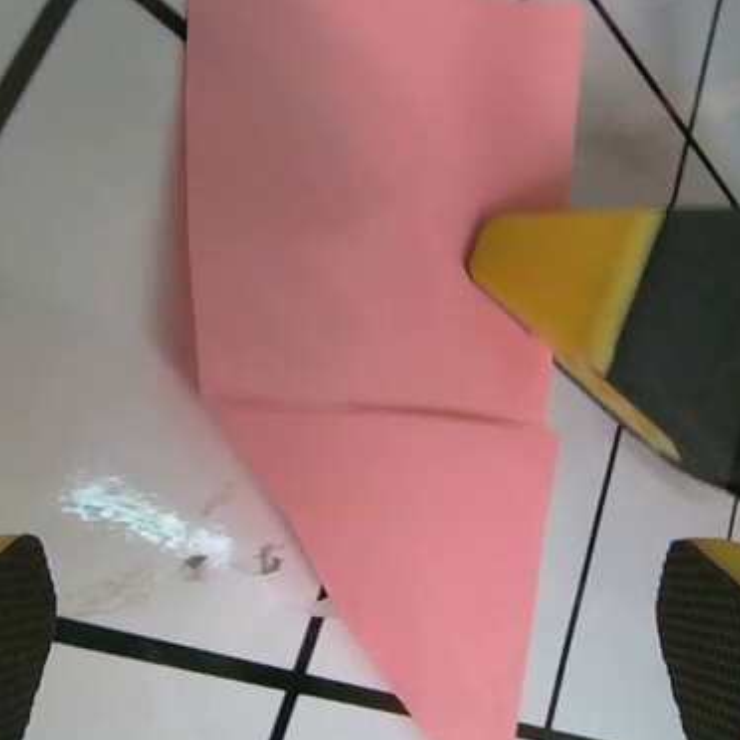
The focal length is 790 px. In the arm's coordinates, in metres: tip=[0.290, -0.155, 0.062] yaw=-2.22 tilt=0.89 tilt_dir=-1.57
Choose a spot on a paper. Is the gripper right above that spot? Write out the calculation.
Paper: pixel (372, 112)
Going straight down, the gripper lands at: (127, 495)
Gap right in the picture ≈ 0.058 m
Gap up in the picture ≈ 0.074 m
Picture right, in the arm's axes = (cos(yaw), sin(yaw)) = (cos(-2.22), sin(-2.22)) = (-0.605, -0.797)
Picture up, in the arm's axes = (-sin(yaw), cos(yaw)) = (0.797, -0.605)
Move = gap right · picture right + gap up · picture up = 0.058 · (-0.605, -0.797) + 0.074 · (0.797, -0.605) = (0.024, -0.091) m
Goal = tip + move = (0.290, -0.155) + (0.024, -0.091) = (0.314, -0.246) m
Distance to move = √(0.024² + (-0.091)²) = 0.094 m
Lined up (within 0.02 m)? 0.094 ≥ 0.02, so no
